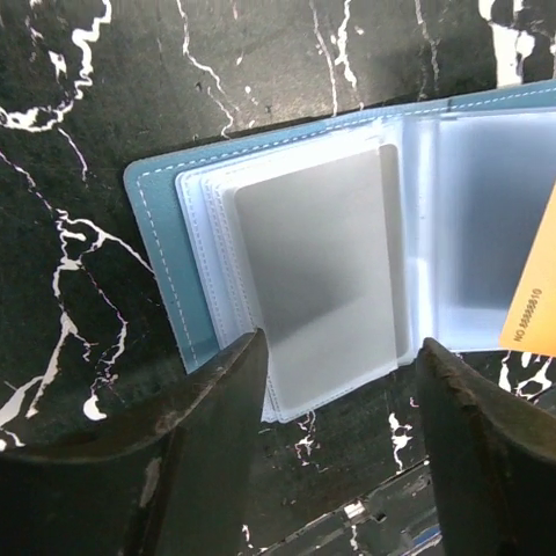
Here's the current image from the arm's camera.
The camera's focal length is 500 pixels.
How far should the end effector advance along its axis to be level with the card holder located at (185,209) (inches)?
The along-axis distance from the fingertips to the card holder located at (185,209) works out to 0.8 inches.

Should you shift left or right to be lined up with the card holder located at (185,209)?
The lateral correction needed for the card holder located at (185,209) is to the left.

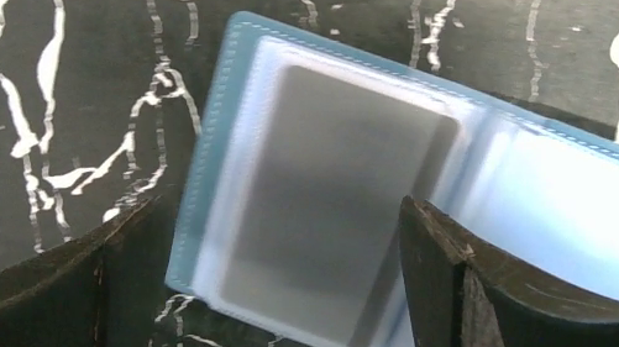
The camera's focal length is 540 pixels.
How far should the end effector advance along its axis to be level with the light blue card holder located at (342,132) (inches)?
The along-axis distance from the fingertips to the light blue card holder located at (342,132) works out to 1.2 inches.

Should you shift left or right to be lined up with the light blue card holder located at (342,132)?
The lateral correction needed for the light blue card holder located at (342,132) is to the right.

